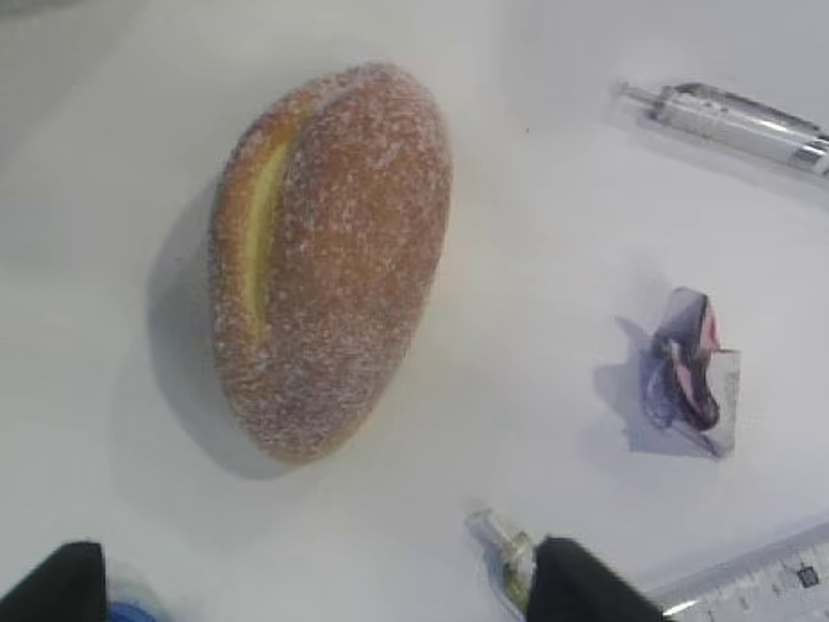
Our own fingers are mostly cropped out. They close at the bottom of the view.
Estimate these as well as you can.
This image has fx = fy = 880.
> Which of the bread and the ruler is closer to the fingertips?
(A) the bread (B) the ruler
A
